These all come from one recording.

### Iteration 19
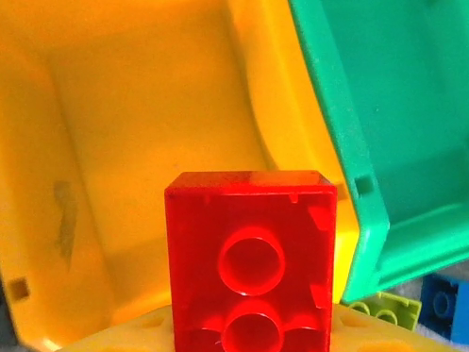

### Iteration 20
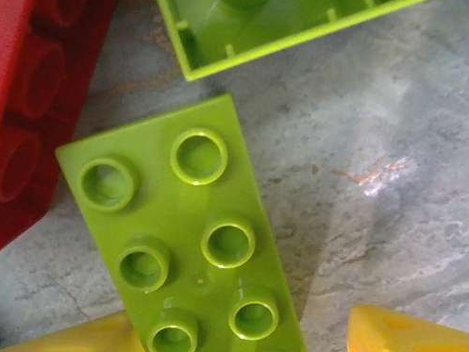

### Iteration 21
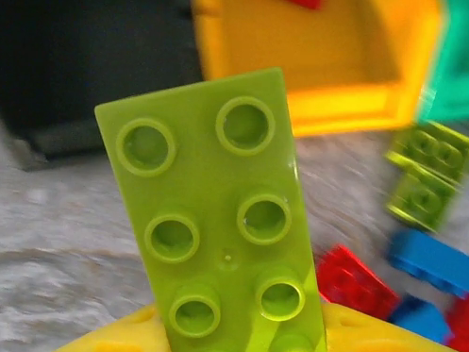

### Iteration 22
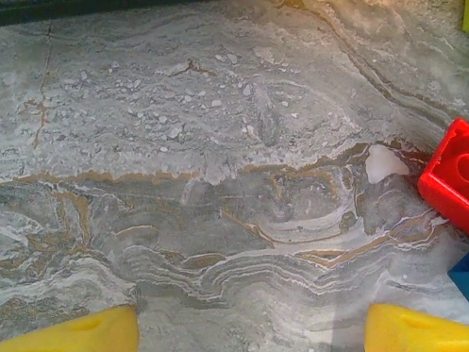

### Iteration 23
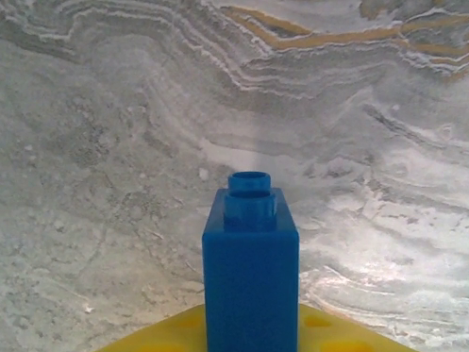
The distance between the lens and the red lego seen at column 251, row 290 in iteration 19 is 64 mm.
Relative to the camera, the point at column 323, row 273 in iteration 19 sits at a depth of 63 mm.
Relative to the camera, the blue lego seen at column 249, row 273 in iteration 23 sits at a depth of 61 mm.
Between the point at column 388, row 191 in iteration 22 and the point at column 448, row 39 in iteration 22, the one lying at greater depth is the point at column 448, row 39 in iteration 22.
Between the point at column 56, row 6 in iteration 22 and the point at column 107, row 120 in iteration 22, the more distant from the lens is the point at column 107, row 120 in iteration 22.
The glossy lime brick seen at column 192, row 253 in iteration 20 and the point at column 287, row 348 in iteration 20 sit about 30 mm from each other.
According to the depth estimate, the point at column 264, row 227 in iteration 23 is 62 mm from the camera.
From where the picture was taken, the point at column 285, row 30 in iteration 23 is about 90 mm away.
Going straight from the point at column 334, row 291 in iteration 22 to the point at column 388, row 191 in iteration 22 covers 53 mm.
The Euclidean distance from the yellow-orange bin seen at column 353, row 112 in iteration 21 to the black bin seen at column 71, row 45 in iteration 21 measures 200 mm.
